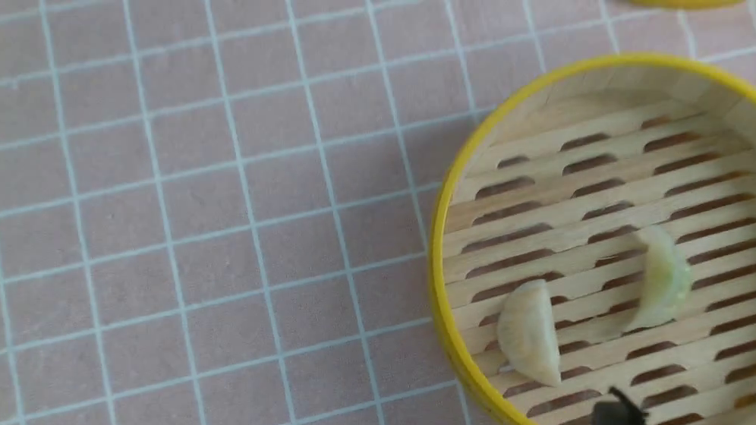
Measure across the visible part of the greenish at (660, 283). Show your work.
Real size ≈ 5.2 cm
Opposite edges: (655, 325), (667, 233)
Apparent size = √((667 − 655)² + (325 − 233)²) = 93 px
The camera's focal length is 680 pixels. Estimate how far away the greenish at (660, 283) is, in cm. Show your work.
Distance from the camera = focal length × real size ÷ apparent size = 680 × 5.2 ÷ 93 = 38.0 cm
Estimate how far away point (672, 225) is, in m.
0.389
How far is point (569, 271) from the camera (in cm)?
38.8
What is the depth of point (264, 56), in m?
0.423
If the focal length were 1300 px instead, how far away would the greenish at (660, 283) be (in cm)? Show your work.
Distance from the camera = focal length × real size ÷ apparent size = 1300 × 5.2 ÷ 93 = 72.7 cm
